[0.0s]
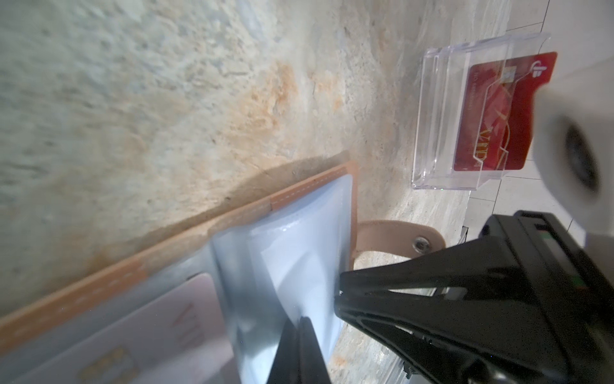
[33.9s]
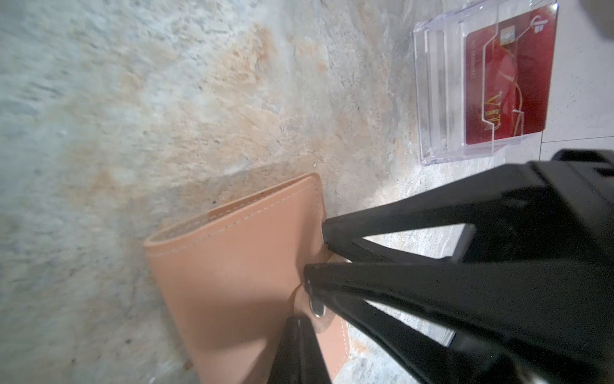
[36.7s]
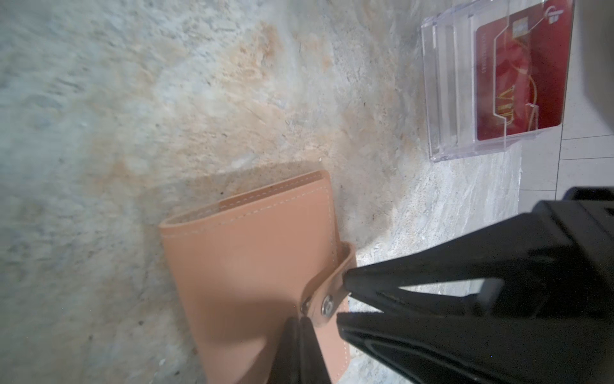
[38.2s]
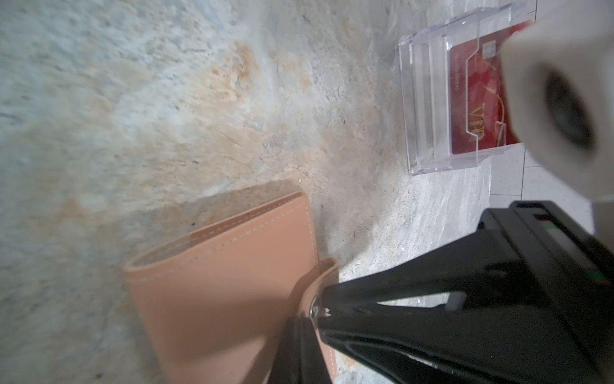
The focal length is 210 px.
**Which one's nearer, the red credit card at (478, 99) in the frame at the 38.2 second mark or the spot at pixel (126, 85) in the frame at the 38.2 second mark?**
spot at pixel (126, 85) in the frame at the 38.2 second mark

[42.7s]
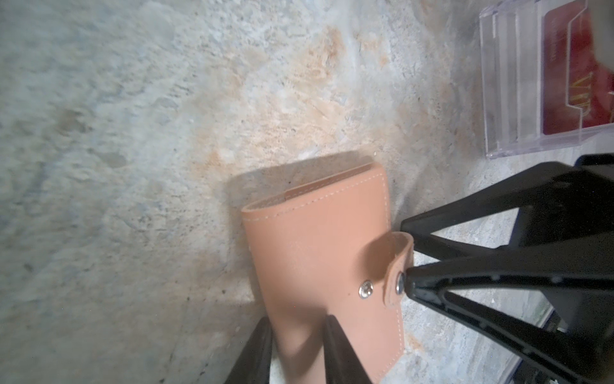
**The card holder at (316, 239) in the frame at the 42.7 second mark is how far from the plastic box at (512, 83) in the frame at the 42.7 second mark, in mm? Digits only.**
212

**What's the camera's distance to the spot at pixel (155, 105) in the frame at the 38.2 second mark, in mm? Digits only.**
68

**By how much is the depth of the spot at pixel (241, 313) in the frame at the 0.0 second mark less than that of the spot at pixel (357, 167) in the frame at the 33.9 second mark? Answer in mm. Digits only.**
53

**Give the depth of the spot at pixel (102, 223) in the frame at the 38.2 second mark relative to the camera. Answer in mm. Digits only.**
62

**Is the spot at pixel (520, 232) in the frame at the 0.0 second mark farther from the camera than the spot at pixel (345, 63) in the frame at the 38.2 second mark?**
No

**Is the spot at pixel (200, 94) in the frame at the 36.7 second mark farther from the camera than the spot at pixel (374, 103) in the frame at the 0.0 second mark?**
No

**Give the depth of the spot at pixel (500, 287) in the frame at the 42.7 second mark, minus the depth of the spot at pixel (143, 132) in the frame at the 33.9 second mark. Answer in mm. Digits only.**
23

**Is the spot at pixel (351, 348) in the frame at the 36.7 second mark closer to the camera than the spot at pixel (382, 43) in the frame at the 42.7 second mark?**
No

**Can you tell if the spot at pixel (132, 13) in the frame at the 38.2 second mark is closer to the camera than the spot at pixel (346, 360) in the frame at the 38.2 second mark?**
Yes

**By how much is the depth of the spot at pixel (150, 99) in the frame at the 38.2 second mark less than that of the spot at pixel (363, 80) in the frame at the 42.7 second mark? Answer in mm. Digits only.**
41

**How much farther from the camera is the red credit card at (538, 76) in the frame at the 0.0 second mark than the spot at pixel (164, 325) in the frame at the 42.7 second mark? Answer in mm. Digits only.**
82

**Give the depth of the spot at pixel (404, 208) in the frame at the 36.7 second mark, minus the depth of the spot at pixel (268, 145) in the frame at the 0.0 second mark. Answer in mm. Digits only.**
92

